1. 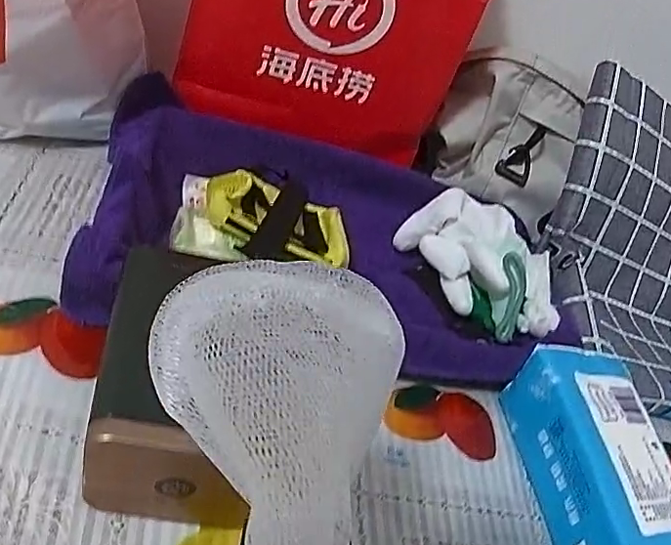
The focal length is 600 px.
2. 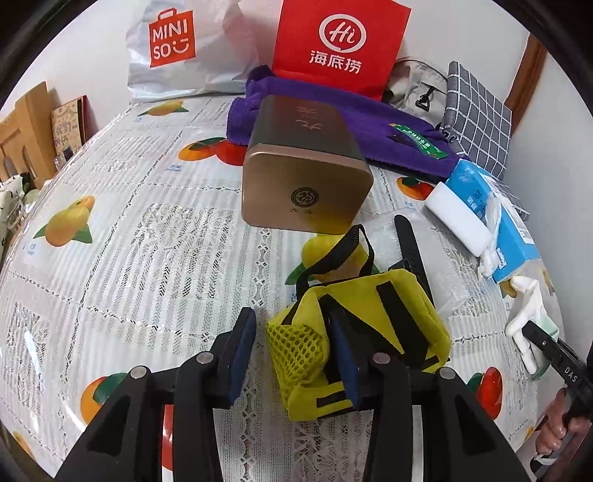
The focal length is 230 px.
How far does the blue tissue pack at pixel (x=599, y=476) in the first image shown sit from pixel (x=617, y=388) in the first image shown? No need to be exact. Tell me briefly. I'd say 3 inches.
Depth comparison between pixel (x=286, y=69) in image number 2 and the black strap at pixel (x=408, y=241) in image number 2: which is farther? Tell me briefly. The farther one is pixel (x=286, y=69) in image number 2.
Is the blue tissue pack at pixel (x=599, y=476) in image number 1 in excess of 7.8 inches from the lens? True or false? True
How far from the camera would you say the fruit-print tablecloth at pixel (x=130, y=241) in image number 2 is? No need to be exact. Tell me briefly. Approximately 5 inches.
